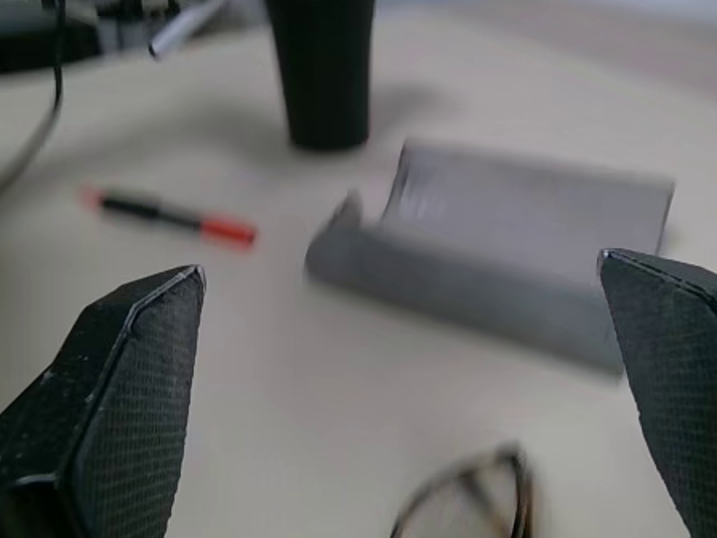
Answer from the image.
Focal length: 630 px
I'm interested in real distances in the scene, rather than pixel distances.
Query: What's the straight distance from the spot at (x=426, y=305) over to the spot at (x=503, y=485)? Round it. Reply in plain English.
Result: Somewhere around 9 centimetres.
Query: Which of the two, the spot at (x=364, y=234) or the spot at (x=132, y=409), is further from the camera? Reply in plain English.
Result: Probably the spot at (x=364, y=234).
Query: Measured from the camera, is the spot at (x=503, y=485) farther than the spot at (x=426, y=305)?
Result: no
Query: Is the spot at (x=101, y=188) more than 80 centimetres from where the picture was taken?
Result: no
Query: What depth does the camera see the spot at (x=223, y=208) at? Round it. Reply in plain English.
Result: That's 39 centimetres.
Query: From the camera, how far is the spot at (x=360, y=151)? Round it. Reply in plain English.
Result: Approximately 45 centimetres.
